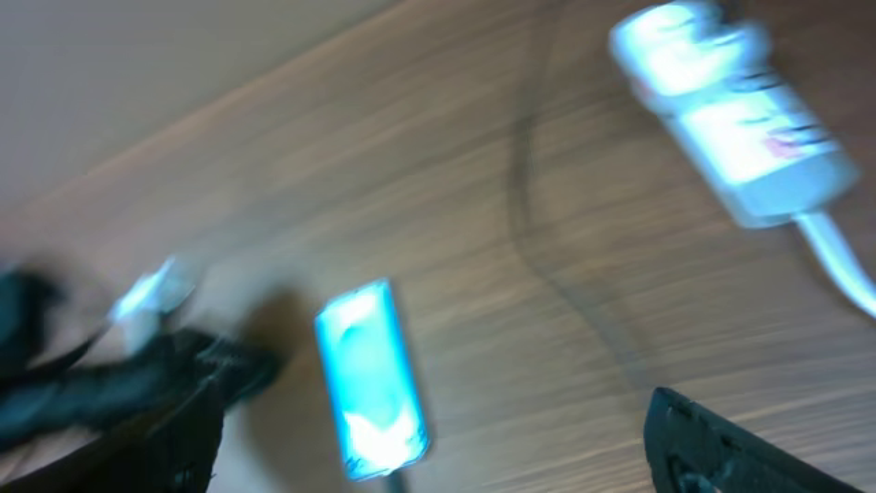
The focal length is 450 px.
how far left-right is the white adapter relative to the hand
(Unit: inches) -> right by 9.3 inches
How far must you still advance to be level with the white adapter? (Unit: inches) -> 9.0 inches
